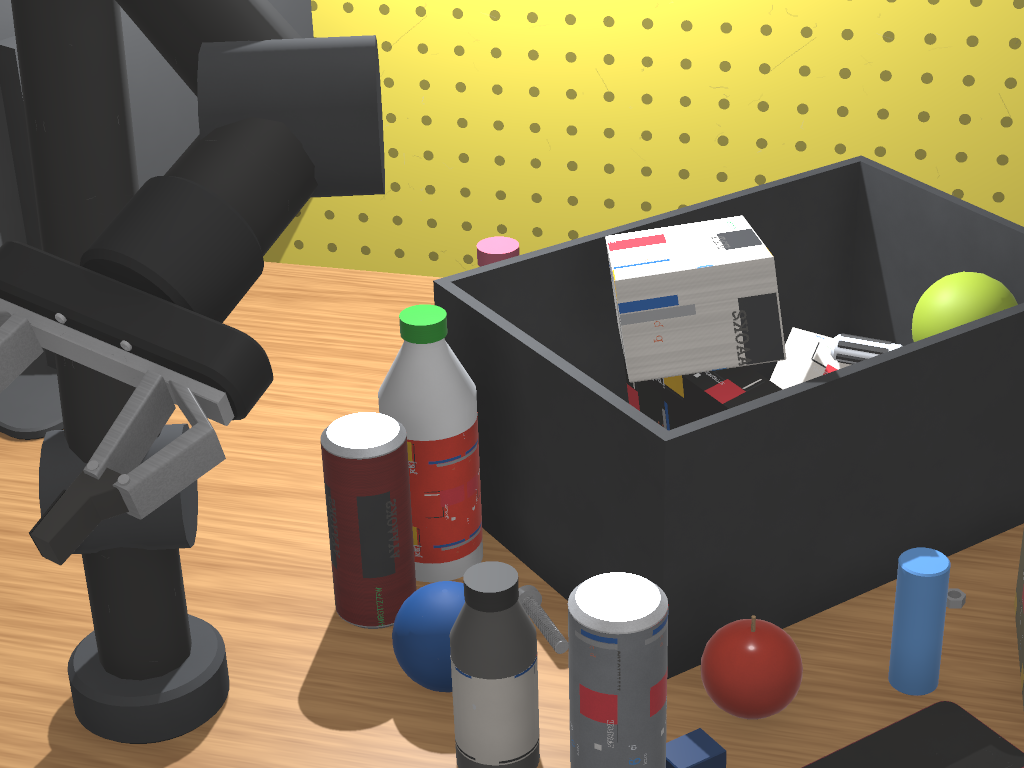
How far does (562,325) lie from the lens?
1.30m

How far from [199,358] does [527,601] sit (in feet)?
1.61

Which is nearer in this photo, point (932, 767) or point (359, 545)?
point (932, 767)

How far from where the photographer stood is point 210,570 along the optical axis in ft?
4.08

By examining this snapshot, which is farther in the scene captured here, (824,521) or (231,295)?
(824,521)

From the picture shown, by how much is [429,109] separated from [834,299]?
43.5 centimetres

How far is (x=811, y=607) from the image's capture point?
1.18m

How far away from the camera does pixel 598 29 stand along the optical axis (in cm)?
159.1

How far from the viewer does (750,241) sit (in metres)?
1.17

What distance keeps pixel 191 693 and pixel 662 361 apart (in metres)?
0.34

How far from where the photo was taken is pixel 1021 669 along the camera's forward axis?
3.659 ft

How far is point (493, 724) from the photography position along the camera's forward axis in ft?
3.36

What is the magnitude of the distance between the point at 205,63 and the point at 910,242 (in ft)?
2.36

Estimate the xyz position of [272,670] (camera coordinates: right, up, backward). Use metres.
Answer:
(-0.149, -0.178, -1.145)

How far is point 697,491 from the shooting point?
3.523 feet

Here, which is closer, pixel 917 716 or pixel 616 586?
pixel 616 586

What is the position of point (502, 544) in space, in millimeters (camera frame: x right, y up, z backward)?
(-6, -110, -1260)
